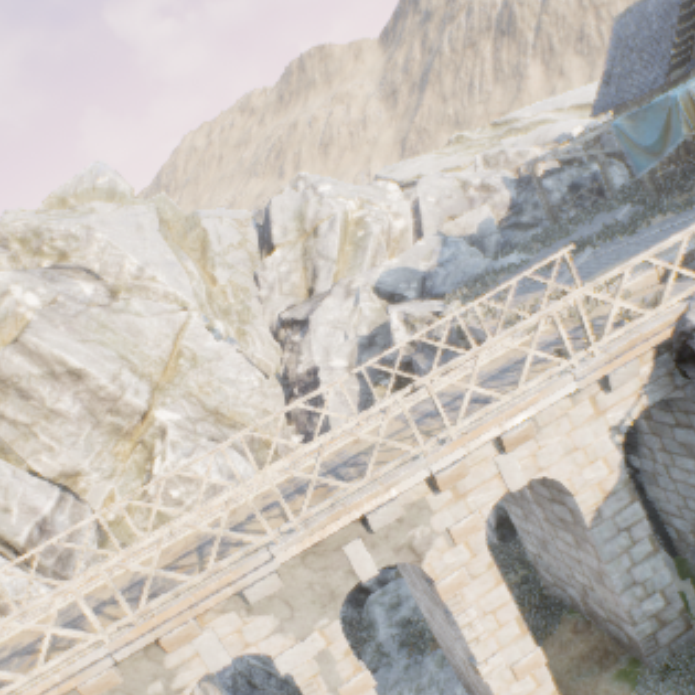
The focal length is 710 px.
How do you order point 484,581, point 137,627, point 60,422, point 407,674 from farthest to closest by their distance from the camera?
1. point 60,422
2. point 407,674
3. point 484,581
4. point 137,627

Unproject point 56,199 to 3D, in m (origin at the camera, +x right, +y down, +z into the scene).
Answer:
(-13.95, -6.79, 34.35)

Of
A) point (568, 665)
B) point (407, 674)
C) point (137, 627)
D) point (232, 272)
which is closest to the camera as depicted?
point (137, 627)

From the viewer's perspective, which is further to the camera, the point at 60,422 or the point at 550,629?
the point at 60,422

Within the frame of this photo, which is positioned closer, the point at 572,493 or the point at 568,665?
the point at 572,493

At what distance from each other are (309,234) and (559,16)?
213 feet

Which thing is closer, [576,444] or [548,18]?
[576,444]

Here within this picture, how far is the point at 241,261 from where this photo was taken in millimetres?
34870

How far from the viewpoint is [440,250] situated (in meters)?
31.2

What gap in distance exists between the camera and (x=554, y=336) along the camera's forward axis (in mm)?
15332

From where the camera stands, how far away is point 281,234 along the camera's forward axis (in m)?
34.6

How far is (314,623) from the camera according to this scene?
1167 cm

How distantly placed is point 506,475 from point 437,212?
80.4ft

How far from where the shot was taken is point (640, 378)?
13049 mm

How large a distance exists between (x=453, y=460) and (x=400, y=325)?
1385cm

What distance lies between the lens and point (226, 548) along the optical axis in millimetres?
12479

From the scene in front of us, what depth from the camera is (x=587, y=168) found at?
34205 mm

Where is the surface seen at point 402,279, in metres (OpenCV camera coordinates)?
(2.23, -2.65, 30.43)

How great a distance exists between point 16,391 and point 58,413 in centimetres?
167

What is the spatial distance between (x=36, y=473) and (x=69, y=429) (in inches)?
80.5

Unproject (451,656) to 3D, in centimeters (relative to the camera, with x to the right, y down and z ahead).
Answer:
(237, 716, 1554)

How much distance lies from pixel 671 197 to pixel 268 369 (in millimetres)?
16075

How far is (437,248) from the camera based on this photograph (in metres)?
31.4
